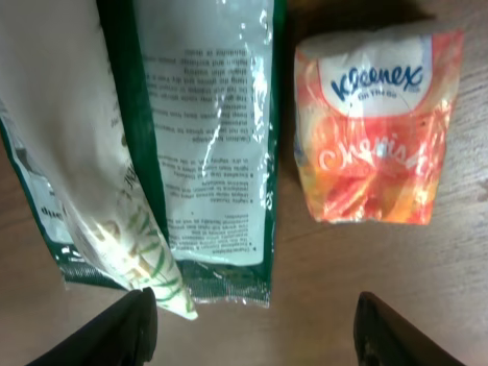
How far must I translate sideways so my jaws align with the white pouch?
0.050 m to the left.

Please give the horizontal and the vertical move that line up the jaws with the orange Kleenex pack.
0.047 m to the right; 0.037 m up.

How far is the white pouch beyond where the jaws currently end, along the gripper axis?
0.033 m.

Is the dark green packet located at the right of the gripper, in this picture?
No.

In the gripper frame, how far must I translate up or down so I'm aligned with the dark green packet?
0.030 m up.

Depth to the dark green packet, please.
0.147 m.

